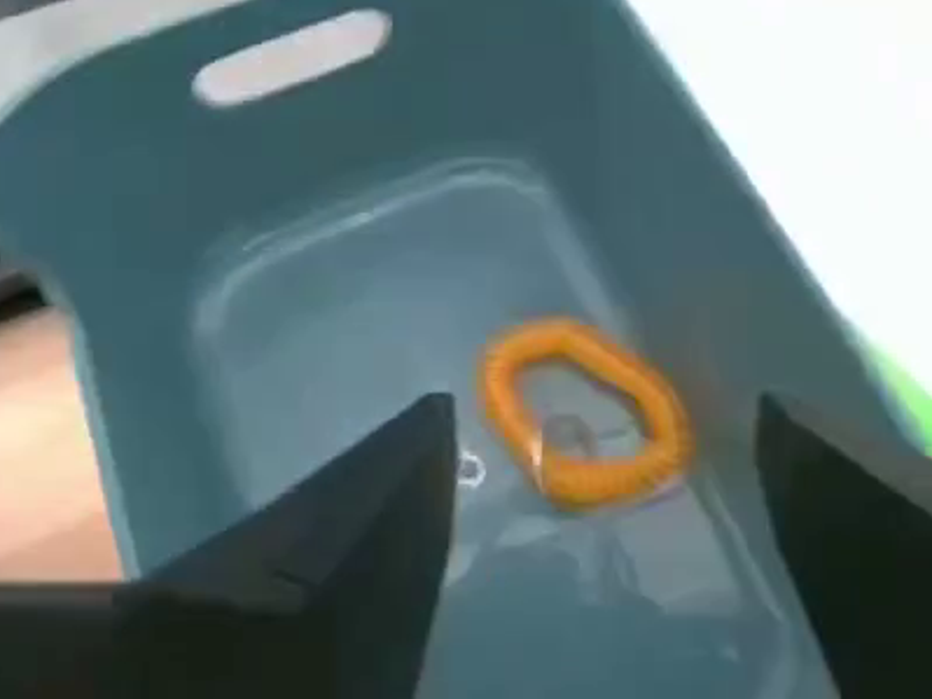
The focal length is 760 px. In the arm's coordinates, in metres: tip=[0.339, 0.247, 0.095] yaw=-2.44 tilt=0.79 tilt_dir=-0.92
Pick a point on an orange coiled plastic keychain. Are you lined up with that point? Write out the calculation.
Orange coiled plastic keychain: at (580, 412)
Where the gripper would land if lowered vertically: (552, 515)
Offset right in the image ≈ 0.008 m
Offset up in the image ≈ 0.026 m
Image right, in the arm's axes = (cos(yaw), sin(yaw)) = (cos(-2.44), sin(-2.44)) = (-0.764, -0.645)
Image up, in the arm's axes = (-sin(yaw), cos(yaw)) = (0.645, -0.764)
Move = offset right · image right + offset up · image up = 0.008 · (-0.764, -0.645) + 0.026 · (0.645, -0.764) = (0.011, -0.025) m
Goal = tip + move = (0.339, 0.247) + (0.011, -0.025) = (0.350, 0.222) m
Length of the move = √(0.011² + (-0.025)²) = 0.027 m
Lined up (within 0.02 m)? 0.027 ≥ 0.02, so no
